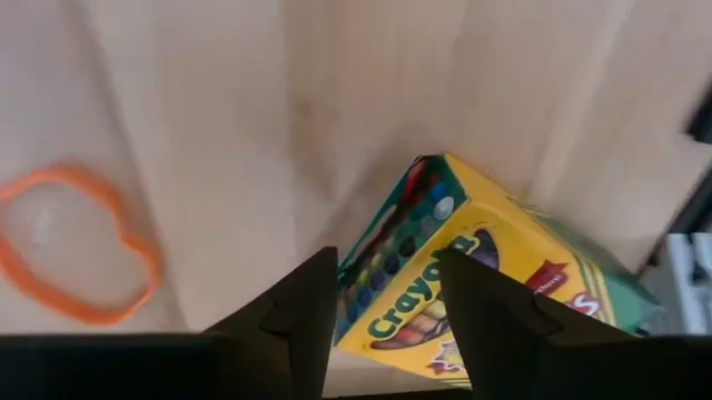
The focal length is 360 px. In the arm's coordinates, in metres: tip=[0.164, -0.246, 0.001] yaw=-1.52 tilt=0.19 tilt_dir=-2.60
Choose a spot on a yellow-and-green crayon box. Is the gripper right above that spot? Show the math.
Yellow-and-green crayon box: pixel (511, 242)
Going straight down, the gripper lands at: (392, 265)
Offset right in the image ≈ 0.034 m
Offset up in the image ≈ 0.009 m
Image right, in the arm's axes = (cos(yaw), sin(yaw)) = (cos(-1.52), sin(-1.52)) = (0.051, -0.999)
Image up, in the arm's axes = (-sin(yaw), cos(yaw)) = (0.999, 0.051)
Move = offset right × image right + offset up × image up = 0.034 × (0.051, -0.999) + 0.009 × (0.999, 0.051) = (0.011, -0.034) m
New position = tip + move = (0.164, -0.246) + (0.011, -0.034) = (0.175, -0.280) m
Distance to move = √(0.011² + (-0.034)²) = 0.036 m
Lined up (within 0.02 m)? 0.036 ≥ 0.02, so no
